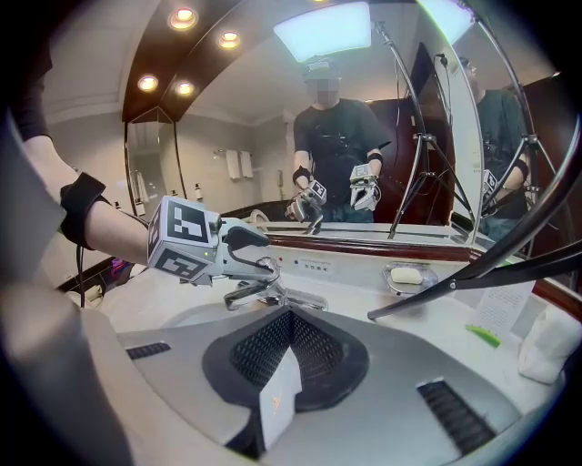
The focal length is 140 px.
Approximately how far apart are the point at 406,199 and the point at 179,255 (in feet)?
1.730

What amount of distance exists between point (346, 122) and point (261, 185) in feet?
5.249

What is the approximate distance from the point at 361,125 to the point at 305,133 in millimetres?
343

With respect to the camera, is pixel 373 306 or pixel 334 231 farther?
pixel 334 231

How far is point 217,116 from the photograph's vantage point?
1.285m

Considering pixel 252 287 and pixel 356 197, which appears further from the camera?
pixel 356 197

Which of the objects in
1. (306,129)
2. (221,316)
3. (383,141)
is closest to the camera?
(221,316)

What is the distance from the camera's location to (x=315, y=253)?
343 millimetres

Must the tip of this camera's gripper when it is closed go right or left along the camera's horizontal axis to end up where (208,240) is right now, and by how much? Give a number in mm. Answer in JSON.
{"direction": "left", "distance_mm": 97}

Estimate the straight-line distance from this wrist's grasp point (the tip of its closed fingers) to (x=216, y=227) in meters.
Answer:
0.145

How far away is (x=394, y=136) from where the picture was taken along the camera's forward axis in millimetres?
783

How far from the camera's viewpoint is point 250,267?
22.3 cm

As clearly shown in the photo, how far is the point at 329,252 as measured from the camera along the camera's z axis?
0.319 m

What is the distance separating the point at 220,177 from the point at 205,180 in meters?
0.198

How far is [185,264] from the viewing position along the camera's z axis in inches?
5.35

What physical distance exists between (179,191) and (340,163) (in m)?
1.477

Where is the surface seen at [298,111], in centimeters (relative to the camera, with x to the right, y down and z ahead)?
(8.6, -164.8, 145.9)

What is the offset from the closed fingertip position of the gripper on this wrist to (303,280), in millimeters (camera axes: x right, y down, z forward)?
(39, 76, 275)

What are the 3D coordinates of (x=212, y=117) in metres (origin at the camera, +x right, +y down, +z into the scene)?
(-0.977, -1.441, 1.233)

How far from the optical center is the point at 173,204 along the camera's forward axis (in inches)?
5.15

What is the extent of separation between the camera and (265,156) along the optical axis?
6.013 ft

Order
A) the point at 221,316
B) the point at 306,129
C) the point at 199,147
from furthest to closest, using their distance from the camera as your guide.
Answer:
the point at 199,147 → the point at 306,129 → the point at 221,316

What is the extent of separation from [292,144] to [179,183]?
1442mm

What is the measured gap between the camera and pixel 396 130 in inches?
30.33

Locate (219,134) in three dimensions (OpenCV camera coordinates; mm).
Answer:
(-907, -1267, 1372)

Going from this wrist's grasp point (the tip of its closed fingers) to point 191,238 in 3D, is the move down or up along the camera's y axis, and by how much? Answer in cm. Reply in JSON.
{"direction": "up", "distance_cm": 4.9}
